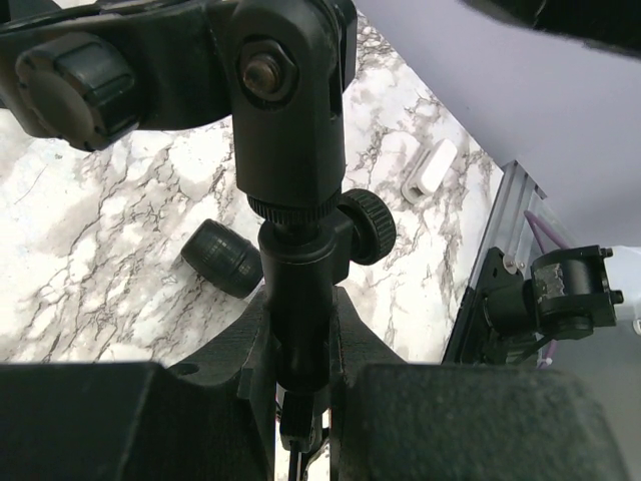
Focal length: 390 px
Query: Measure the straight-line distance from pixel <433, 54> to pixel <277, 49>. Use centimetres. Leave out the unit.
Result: 63.1
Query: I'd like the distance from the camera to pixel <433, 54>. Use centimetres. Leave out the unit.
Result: 60.6
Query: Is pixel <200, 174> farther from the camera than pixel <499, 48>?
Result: no
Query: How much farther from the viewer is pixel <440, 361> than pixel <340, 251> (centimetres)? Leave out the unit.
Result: 33.4
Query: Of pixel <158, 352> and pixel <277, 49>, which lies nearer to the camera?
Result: pixel <277, 49>
